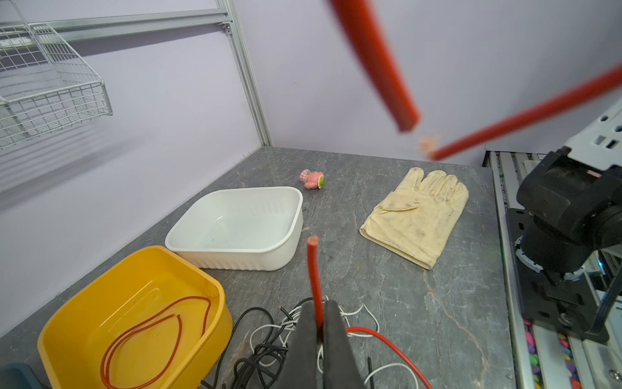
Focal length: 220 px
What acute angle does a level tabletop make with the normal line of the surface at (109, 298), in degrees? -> 11
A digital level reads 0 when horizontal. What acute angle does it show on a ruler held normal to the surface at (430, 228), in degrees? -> 90
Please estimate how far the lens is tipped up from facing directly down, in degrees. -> 55
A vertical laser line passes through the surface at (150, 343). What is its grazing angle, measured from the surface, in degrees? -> 89
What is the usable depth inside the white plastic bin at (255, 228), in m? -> 0.063
